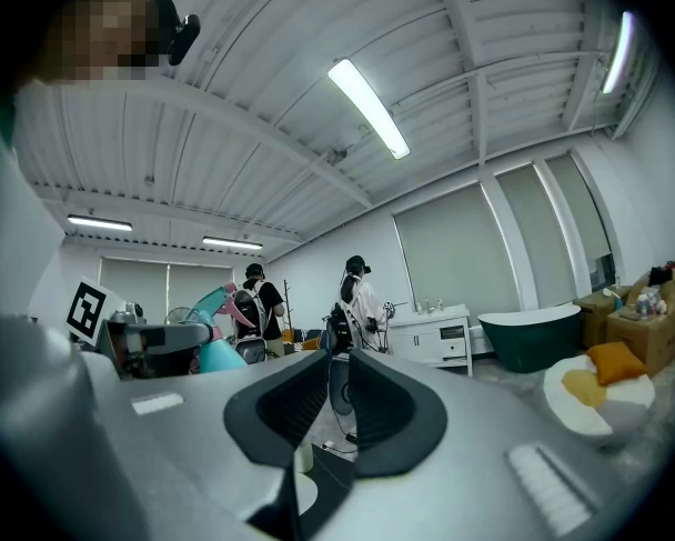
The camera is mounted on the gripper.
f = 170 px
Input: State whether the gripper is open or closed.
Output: The gripper looks slightly open, with a narrow gap between its dark jaws.
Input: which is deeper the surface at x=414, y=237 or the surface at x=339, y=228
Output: surface at x=339, y=228
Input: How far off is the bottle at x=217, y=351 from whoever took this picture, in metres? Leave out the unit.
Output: 0.15
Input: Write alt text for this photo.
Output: Fisheye view past a gripper's dark jaws into a white-walled room with two people in black caps, a dark green bathtub and a white cabinet.
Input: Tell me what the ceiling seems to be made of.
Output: The ceiling seems to be made of ribbed metal sheeting, painted white.
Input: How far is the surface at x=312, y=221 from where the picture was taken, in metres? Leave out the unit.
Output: 3.53
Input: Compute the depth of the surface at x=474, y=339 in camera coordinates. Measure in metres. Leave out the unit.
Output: 1.75
